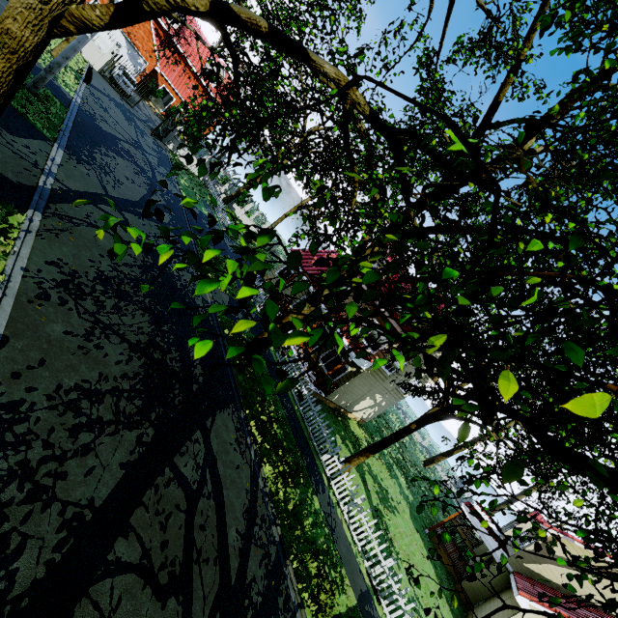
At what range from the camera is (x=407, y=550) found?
1509 centimetres

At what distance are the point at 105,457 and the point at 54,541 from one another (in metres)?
1.42

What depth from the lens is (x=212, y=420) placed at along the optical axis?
8.80 metres

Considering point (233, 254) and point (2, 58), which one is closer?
point (2, 58)

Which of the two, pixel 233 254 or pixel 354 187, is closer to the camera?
pixel 354 187

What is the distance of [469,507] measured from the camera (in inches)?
820

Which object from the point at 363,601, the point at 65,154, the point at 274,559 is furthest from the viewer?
the point at 65,154

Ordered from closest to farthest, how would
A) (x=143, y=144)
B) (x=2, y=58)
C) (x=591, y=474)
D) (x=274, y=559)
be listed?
(x=591, y=474) < (x=2, y=58) < (x=274, y=559) < (x=143, y=144)

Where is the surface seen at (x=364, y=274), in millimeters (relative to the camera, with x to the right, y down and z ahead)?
(392, -242, 2184)

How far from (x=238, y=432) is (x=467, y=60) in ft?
53.1

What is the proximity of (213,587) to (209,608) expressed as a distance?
0.33 m

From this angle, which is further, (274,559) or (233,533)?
(274,559)

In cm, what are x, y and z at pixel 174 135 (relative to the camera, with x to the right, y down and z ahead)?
(-1197, -1541, 2747)

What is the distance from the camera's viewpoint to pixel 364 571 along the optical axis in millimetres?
10555

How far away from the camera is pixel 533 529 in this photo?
450 cm

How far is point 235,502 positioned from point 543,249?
8208mm

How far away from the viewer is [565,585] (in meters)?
3.73

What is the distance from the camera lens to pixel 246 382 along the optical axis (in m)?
12.0

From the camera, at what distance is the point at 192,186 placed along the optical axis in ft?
84.1

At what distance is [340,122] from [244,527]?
10.2 meters

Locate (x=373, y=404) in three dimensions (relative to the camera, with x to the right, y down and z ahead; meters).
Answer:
(4.61, 6.83, 22.19)

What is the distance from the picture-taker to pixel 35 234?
744 cm

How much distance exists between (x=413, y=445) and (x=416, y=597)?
107ft
